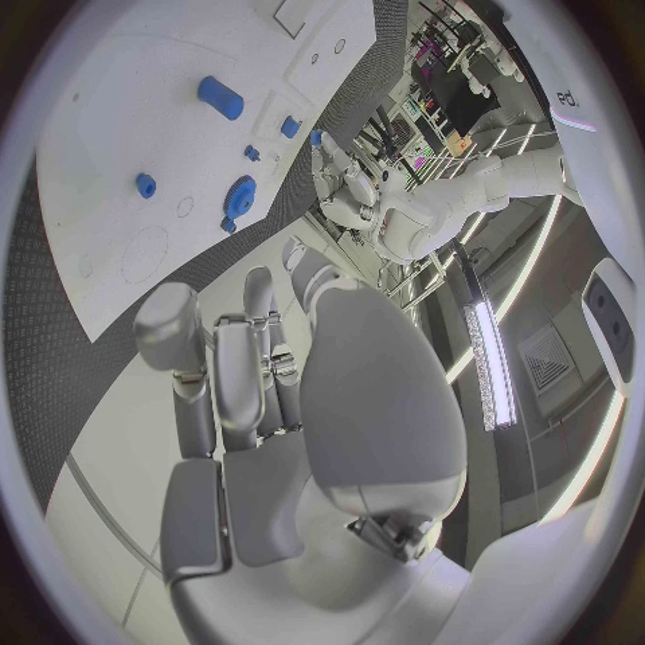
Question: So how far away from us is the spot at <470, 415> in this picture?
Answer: Around 166.3 cm.

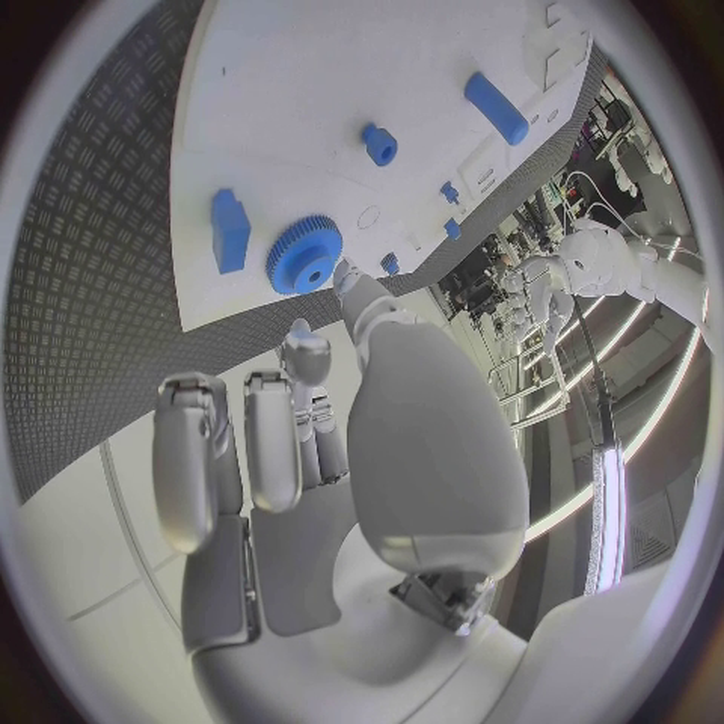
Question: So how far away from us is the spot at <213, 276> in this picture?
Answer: Around 11.0 cm.

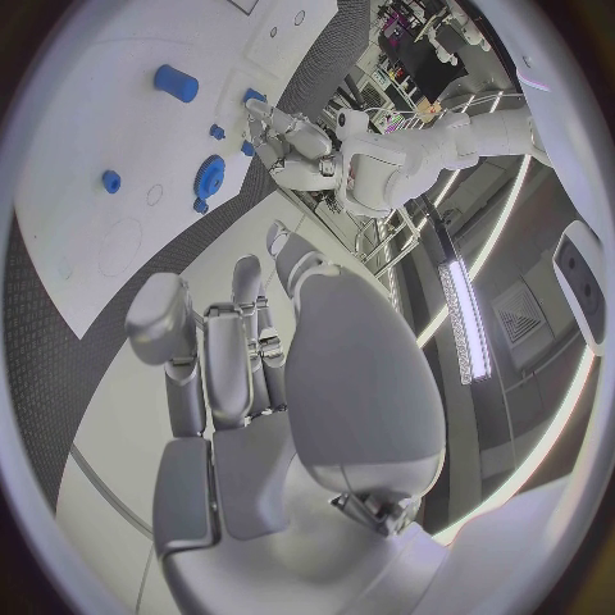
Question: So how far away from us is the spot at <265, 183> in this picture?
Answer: Around 53.9 cm.

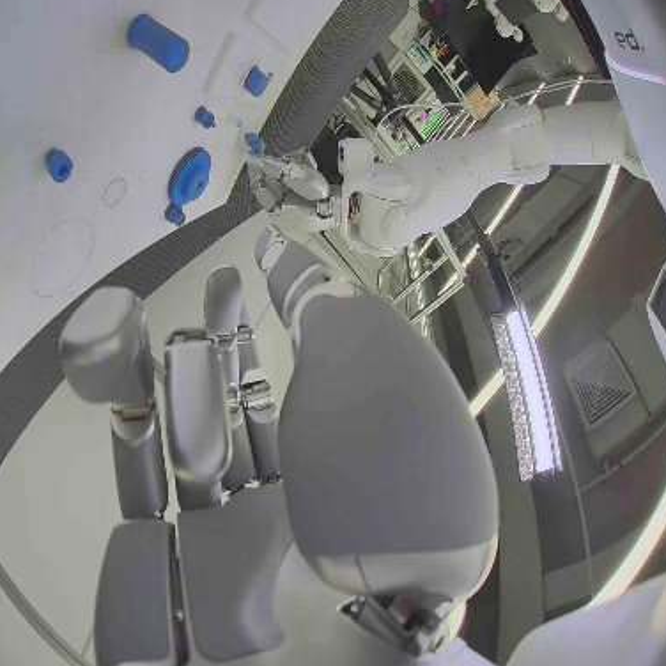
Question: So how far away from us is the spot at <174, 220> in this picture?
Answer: Around 23.3 cm.

